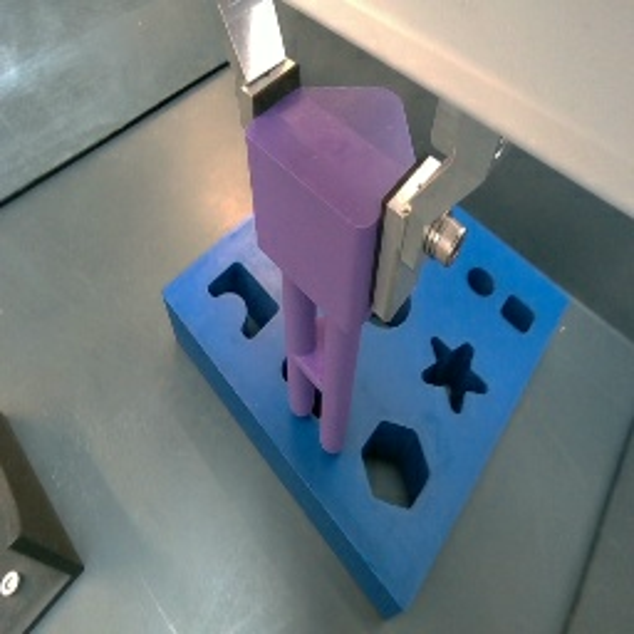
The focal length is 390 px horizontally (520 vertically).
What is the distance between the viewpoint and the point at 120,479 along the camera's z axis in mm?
271

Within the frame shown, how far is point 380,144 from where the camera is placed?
126 millimetres

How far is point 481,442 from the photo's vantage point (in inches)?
9.64

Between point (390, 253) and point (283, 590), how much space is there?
19.9 cm

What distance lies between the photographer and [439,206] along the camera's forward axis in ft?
0.348

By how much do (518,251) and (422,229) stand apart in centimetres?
32.4

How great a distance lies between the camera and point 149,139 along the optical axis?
42.9 centimetres

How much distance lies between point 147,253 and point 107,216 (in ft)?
0.193

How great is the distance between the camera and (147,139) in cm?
42.9

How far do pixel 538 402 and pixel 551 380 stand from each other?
0.073 feet

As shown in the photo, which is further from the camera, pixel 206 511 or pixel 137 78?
pixel 137 78

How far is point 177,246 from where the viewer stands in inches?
14.39

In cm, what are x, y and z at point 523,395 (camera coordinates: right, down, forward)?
(17.6, 4.8, 31.6)

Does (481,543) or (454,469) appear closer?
(454,469)

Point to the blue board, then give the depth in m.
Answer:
[236,360], 0.261 m

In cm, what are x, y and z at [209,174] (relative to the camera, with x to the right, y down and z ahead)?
(-10.7, -11.3, 40.9)

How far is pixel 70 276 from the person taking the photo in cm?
34.5

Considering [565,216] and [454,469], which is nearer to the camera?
[454,469]
